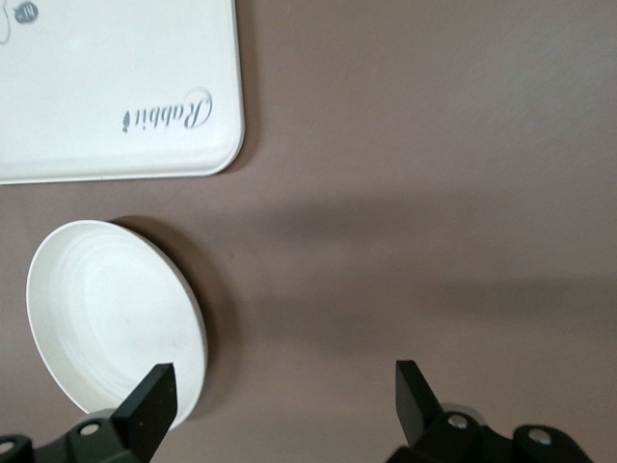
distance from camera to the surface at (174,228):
0.310 m
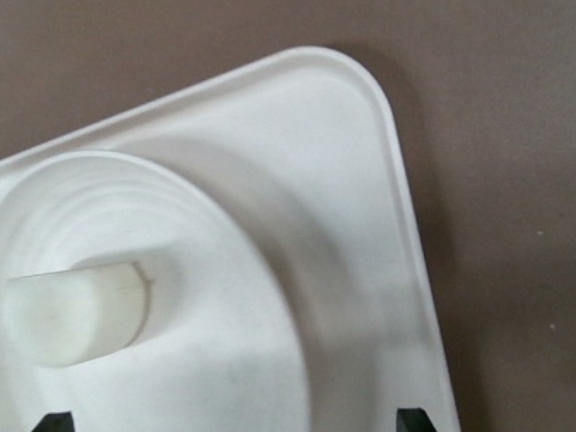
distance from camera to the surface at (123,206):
0.264 m
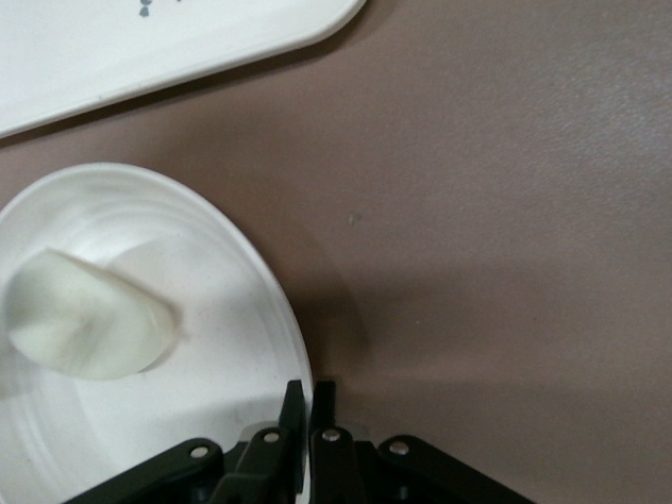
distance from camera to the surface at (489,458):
0.145 m
